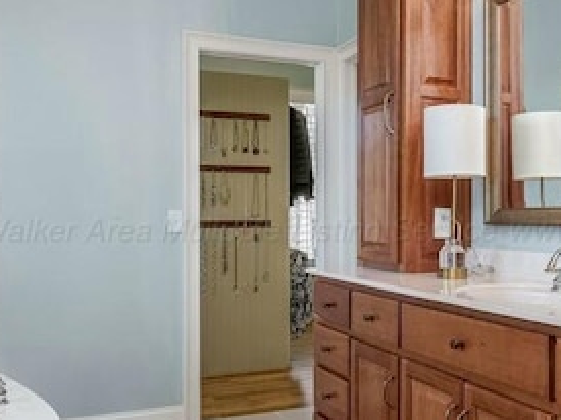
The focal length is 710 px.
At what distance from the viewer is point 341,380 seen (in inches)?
106

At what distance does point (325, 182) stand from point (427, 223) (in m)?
1.43

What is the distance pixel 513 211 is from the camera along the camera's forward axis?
8.39 feet

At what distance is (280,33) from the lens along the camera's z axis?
4073mm

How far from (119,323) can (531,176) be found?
2274mm

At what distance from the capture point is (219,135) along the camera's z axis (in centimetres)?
528

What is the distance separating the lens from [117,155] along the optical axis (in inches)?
149

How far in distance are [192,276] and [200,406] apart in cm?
83

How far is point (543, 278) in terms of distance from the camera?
237 centimetres

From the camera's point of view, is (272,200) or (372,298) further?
(272,200)

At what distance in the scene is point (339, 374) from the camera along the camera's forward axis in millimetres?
2708

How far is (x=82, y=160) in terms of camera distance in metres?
3.74

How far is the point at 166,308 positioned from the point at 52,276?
57 centimetres

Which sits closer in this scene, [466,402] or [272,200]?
[466,402]

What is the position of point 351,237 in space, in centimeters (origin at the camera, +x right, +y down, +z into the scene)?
(41, 16, 399)

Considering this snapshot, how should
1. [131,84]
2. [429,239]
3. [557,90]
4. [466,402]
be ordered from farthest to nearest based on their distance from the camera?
[131,84]
[429,239]
[557,90]
[466,402]

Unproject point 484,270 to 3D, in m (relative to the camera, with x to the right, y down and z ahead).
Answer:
(0.79, 0.23, 2.66)

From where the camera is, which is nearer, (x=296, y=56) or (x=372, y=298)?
(x=372, y=298)

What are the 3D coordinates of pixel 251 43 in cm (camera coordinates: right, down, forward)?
(-14, -91, 401)

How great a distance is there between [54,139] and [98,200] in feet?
1.18

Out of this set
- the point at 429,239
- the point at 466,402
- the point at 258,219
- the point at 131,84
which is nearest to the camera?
the point at 466,402

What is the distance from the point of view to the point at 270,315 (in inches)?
209

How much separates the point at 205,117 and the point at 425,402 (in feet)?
11.8
